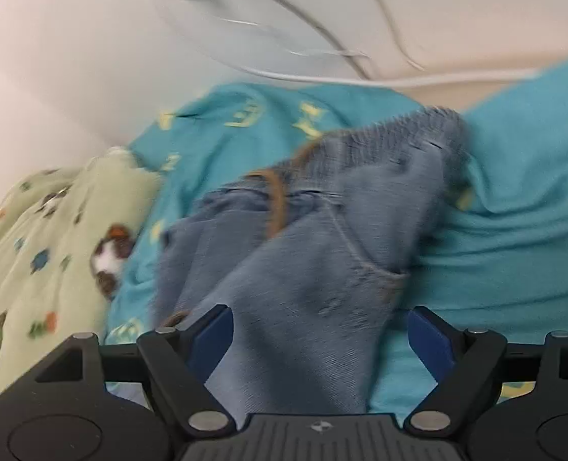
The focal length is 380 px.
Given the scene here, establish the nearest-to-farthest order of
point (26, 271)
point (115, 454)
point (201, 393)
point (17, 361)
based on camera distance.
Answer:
point (115, 454)
point (201, 393)
point (17, 361)
point (26, 271)

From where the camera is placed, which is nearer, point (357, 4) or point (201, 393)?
point (201, 393)

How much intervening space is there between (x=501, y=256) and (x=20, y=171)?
132.2 centimetres

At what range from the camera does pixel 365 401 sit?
0.206 meters

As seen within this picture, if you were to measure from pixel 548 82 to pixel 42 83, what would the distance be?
45.70 inches

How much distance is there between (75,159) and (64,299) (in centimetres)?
77.4

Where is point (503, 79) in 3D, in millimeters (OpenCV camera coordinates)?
(184, -129, 264)

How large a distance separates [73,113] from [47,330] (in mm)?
767

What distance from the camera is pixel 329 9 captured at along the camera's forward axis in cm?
35.6

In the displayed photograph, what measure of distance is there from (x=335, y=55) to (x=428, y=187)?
0.995 ft

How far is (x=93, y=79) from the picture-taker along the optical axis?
2.441ft

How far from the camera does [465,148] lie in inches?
8.53

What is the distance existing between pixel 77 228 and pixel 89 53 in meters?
0.350

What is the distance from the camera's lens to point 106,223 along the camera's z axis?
0.543 metres

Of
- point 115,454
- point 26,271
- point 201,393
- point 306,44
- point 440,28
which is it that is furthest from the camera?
point 26,271

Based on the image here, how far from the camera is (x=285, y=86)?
51.8 centimetres

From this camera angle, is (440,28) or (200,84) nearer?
(440,28)

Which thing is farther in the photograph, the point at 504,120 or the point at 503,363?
the point at 504,120

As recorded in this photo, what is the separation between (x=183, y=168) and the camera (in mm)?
566

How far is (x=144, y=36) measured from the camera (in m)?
0.522

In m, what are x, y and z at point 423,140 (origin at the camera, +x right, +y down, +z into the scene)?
(0.081, -0.052, 0.205)

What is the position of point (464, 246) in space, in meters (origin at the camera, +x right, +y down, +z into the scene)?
(0.106, 0.010, 0.207)

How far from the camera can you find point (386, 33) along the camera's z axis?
360 millimetres
